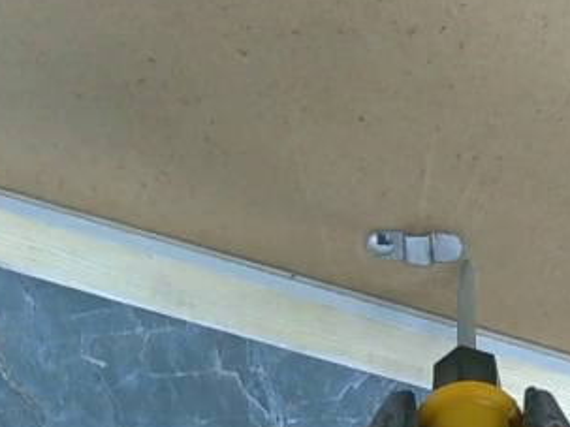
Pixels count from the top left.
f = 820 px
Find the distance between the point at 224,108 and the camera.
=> It's roughly 196 mm from the lens.
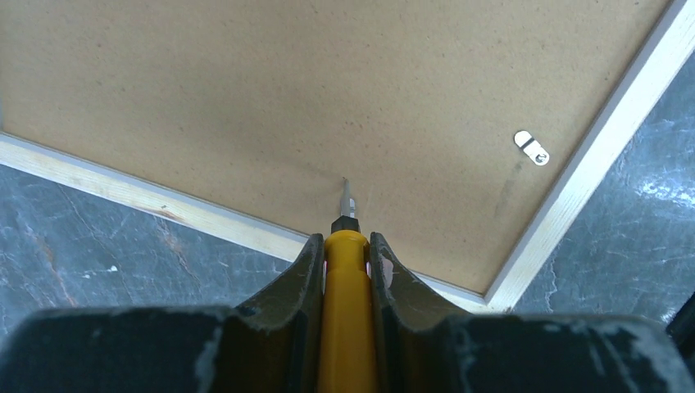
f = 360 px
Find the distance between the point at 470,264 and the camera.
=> It's roughly 215 mm from the lens.
